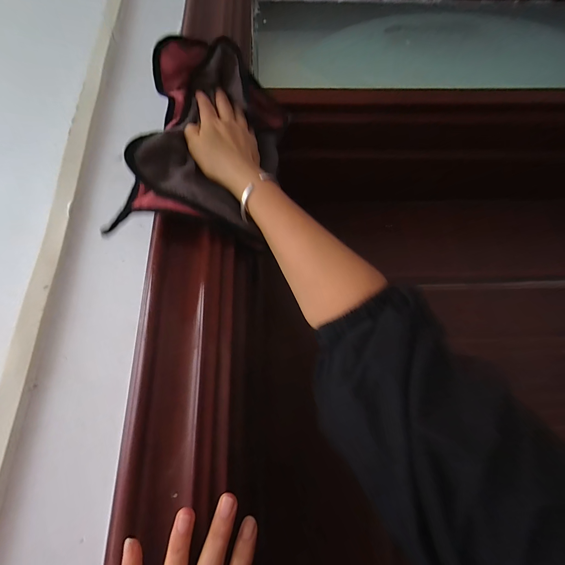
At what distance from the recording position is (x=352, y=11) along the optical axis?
59.6cm

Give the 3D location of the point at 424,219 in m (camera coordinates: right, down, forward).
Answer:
(0.313, -0.139, 0.585)

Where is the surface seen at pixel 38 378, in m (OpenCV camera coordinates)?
(-0.228, 0.090, 0.248)

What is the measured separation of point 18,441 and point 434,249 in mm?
700

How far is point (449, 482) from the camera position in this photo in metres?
0.135

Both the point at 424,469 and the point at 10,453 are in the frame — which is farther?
the point at 10,453

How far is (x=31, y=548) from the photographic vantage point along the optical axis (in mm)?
209

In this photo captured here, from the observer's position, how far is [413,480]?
14.4cm

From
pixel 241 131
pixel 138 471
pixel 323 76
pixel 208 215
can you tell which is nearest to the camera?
pixel 138 471

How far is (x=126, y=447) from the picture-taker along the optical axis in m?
0.221

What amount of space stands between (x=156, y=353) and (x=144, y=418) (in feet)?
0.178

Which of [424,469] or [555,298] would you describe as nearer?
[424,469]

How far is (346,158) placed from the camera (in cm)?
70.3

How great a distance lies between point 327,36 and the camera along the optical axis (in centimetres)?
55.7

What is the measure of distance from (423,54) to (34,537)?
34.61 inches

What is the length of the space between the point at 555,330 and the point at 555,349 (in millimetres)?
62

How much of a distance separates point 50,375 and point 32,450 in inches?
2.39

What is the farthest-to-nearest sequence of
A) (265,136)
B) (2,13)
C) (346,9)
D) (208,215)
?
(2,13) → (346,9) → (265,136) → (208,215)

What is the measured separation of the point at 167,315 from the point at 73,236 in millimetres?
143

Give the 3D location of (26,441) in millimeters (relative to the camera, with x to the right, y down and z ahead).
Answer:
(-223, 139, 232)

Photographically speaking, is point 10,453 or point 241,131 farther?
point 241,131

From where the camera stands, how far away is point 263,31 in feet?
1.812

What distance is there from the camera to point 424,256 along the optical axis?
0.617 m
